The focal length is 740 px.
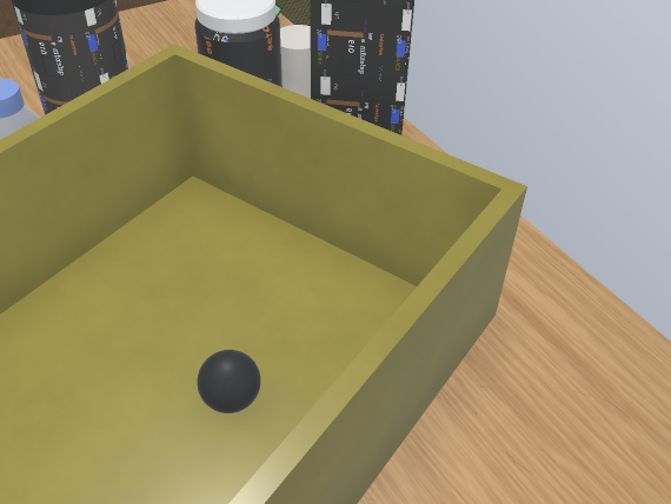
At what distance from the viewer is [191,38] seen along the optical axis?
2.751ft

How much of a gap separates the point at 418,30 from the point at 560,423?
25.20 inches

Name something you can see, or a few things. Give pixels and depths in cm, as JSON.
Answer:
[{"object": "ball", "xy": [228, 380], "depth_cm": 45.1}]

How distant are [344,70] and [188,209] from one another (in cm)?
18.8

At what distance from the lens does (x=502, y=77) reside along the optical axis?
0.866 metres

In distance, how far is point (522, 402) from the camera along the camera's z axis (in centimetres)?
49.0

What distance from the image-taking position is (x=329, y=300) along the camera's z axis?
1.800 ft

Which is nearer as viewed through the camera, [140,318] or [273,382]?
[273,382]

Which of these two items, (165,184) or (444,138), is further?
(444,138)

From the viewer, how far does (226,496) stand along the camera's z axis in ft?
1.427

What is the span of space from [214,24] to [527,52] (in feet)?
1.254

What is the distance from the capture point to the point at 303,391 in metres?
0.489

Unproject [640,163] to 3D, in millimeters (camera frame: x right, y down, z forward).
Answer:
(302, -88, 733)

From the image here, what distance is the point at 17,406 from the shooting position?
1.567 feet

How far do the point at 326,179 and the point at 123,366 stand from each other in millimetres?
195

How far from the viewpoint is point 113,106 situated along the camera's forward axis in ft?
1.779

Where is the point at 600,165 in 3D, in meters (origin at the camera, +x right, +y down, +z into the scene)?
(0.279, -0.091, 0.780)
